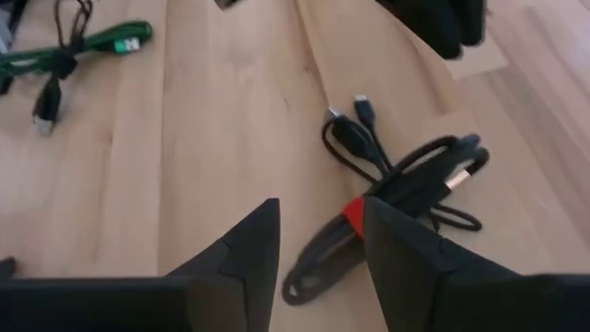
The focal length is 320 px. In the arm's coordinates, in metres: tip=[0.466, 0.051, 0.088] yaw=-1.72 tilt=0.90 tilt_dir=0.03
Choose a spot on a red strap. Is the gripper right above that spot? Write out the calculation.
Red strap: pixel (353, 209)
Going straight down, the gripper lands at: (341, 256)
Gap right in the image ≈ 0.009 m
Gap up in the image ≈ 0.023 m
Image right, in the arm's axes = (cos(yaw), sin(yaw)) = (cos(-1.72), sin(-1.72)) = (-0.149, -0.989)
Image up, in the arm's axes = (-sin(yaw), cos(yaw)) = (0.989, -0.149)
Move = gap right × image right + gap up × image up = 0.009 × (-0.149, -0.989) + 0.023 × (0.989, -0.149) = (0.021, -0.012) m
Goal = tip + move = (0.466, 0.051) + (0.021, -0.012) = (0.487, 0.039) m
Length of the move = √(0.021² + (-0.012)²) = 0.024 m
Lined up (within 0.02 m)? 0.024 ≥ 0.02, so no
